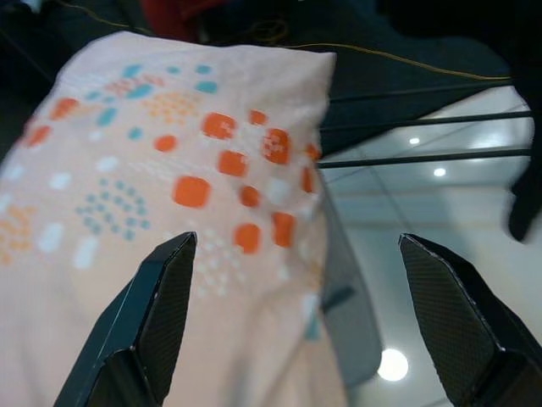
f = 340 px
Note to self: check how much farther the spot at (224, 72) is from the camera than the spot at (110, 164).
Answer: 13.6 centimetres.
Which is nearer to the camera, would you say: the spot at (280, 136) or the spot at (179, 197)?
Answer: The spot at (179, 197).
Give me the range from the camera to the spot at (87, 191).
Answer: 25.3 centimetres.
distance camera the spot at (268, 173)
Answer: 32.4 centimetres.
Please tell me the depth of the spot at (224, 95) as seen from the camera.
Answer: 36.6 centimetres.
